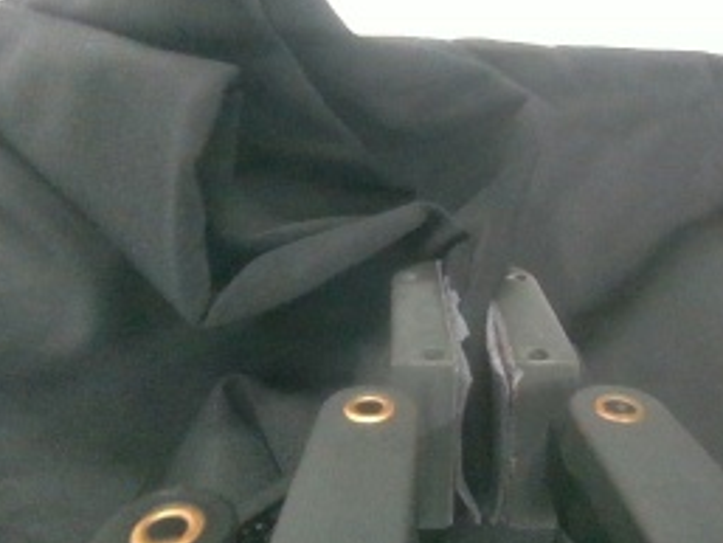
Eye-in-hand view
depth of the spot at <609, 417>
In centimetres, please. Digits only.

6.9

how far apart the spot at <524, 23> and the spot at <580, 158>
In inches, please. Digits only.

2.5

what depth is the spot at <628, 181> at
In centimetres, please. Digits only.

19.4

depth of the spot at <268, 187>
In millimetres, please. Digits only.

165

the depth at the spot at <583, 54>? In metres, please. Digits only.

0.214

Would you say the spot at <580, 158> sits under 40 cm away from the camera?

yes

